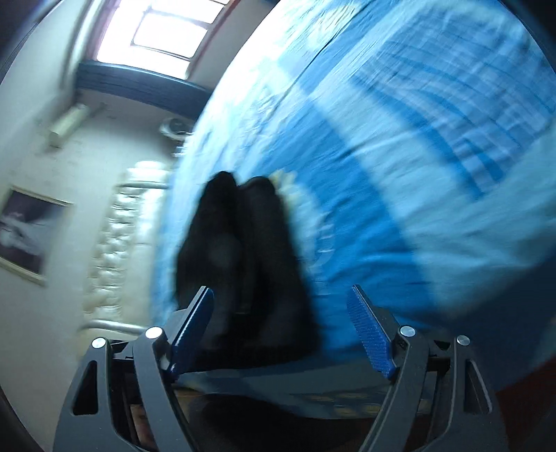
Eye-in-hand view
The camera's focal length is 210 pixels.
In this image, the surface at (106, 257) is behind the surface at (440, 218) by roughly 106.5cm.
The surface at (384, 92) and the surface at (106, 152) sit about 284.3cm from each other.
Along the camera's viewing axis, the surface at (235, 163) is 35.7cm out.
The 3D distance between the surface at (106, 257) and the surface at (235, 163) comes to 145.9cm.
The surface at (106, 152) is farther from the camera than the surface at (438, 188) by 166.8cm.
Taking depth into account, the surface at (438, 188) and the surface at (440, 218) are 1.7cm apart.
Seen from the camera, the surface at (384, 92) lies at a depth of 12.3cm.
